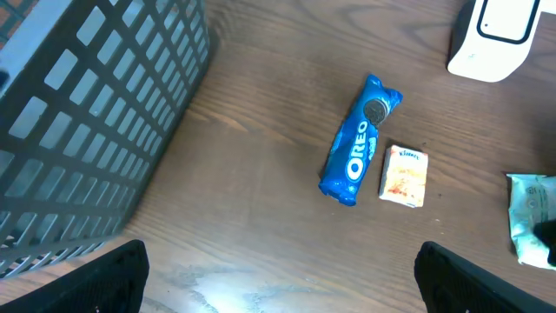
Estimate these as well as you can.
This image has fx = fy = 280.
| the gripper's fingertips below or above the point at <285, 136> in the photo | below |
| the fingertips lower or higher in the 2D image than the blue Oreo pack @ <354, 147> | lower |
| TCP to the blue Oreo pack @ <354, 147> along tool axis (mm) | 282 |
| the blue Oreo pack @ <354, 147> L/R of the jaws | right |
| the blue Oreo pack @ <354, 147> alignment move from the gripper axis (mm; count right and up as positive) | 101, -85 |
